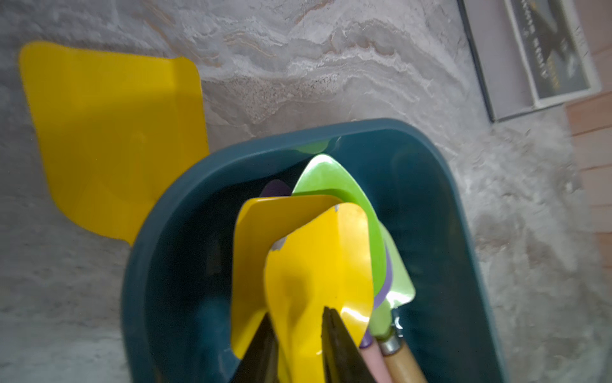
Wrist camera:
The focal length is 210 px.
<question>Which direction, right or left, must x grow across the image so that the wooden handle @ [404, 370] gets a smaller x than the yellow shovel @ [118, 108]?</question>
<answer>left</answer>
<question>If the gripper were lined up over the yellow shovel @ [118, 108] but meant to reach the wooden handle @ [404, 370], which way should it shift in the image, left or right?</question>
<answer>right</answer>
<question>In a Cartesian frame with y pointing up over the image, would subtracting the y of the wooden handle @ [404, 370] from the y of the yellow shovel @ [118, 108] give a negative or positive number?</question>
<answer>positive</answer>
